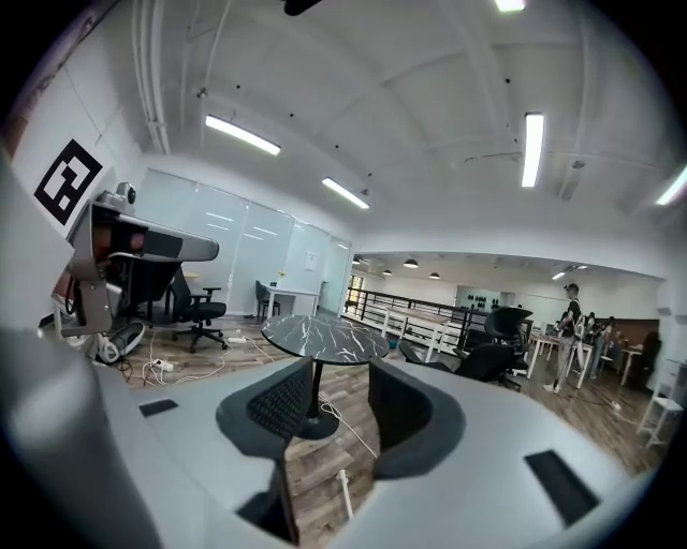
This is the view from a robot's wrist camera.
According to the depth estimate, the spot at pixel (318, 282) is 415 centimeters from the camera.
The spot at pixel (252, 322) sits 267 centimeters from the camera.
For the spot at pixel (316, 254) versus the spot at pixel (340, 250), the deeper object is the spot at pixel (340, 250).
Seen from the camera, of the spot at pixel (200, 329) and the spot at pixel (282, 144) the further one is the spot at pixel (282, 144).
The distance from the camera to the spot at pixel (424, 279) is 491 centimeters.
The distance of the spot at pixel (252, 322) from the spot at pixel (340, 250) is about 308 centimeters.
